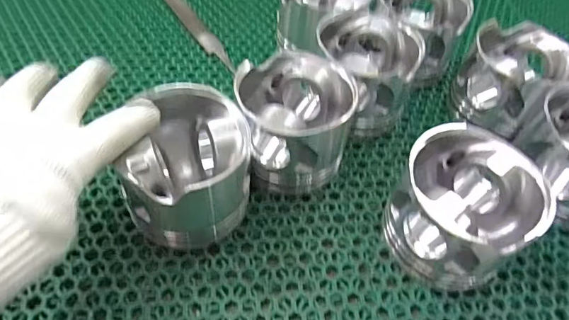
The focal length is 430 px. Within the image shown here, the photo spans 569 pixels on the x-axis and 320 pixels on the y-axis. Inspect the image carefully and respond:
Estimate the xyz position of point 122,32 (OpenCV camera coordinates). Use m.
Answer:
(-0.170, -0.134, 0.454)

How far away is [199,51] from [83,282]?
0.250 m

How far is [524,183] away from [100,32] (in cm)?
41.3

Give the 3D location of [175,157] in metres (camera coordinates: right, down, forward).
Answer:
(-0.080, -0.002, 0.320)

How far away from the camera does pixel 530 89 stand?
13.91 inches

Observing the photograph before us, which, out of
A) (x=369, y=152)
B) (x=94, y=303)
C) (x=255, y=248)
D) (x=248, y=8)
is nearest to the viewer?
(x=94, y=303)

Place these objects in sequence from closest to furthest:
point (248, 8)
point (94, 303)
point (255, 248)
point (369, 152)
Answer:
point (94, 303) → point (255, 248) → point (369, 152) → point (248, 8)

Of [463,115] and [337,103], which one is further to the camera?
[463,115]

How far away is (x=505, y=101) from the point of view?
365 millimetres

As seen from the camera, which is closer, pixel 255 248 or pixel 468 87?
pixel 255 248

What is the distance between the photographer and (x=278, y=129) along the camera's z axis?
0.297 metres

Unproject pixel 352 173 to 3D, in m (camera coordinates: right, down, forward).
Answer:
(0.057, 0.011, 0.363)

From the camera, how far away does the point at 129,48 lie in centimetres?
43.7

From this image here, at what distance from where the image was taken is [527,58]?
0.406 meters

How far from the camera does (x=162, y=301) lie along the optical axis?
0.935ft

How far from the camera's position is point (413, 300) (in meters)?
0.300

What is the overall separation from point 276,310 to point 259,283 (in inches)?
0.85

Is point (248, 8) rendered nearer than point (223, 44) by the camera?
No

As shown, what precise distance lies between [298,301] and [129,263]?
119 mm

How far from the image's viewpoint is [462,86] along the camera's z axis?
38.8 centimetres

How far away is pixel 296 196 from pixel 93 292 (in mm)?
158

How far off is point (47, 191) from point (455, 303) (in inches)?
10.37

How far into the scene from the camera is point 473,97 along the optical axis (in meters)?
0.378
